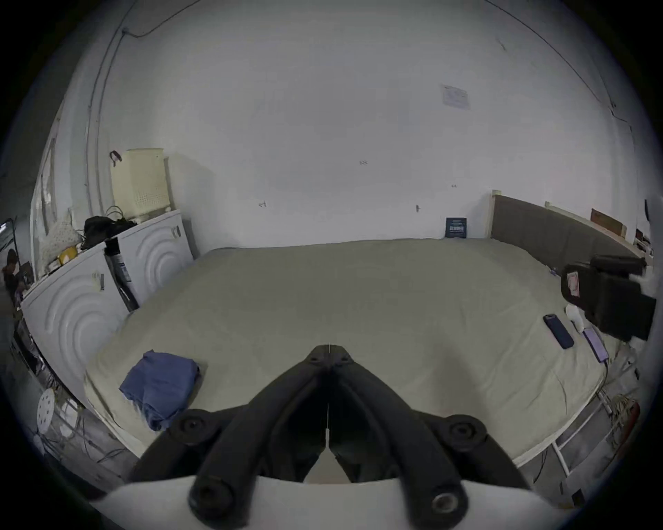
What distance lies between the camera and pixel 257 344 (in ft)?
1.483

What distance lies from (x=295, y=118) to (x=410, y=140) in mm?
691

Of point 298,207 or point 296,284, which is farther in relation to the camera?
point 298,207

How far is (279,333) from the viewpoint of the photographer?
1.608 ft

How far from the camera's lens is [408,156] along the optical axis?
3.291 ft

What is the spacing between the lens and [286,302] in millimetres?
621

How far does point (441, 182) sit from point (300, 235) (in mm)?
976

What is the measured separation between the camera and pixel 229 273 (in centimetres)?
84.5

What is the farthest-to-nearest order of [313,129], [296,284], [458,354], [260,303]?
1. [313,129]
2. [296,284]
3. [260,303]
4. [458,354]

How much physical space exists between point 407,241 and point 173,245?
1462 mm

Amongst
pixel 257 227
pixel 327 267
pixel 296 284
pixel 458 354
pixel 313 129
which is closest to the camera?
pixel 458 354

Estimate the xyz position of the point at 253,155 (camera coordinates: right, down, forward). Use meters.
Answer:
(-0.477, -0.678, 1.015)

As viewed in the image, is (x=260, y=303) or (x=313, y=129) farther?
(x=313, y=129)

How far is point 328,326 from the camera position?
0.504 meters

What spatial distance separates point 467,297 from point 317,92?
1277mm

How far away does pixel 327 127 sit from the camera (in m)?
0.948

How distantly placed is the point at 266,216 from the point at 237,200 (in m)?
0.232

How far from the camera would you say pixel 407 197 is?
3.642ft

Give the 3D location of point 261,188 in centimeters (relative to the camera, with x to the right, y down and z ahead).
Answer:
(-43.9, -48.0, 110.6)

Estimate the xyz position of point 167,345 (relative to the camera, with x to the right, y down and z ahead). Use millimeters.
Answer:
(-497, 240, 423)

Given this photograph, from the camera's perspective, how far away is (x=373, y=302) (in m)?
0.586

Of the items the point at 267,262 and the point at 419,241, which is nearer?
the point at 267,262

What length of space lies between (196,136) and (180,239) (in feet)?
2.377
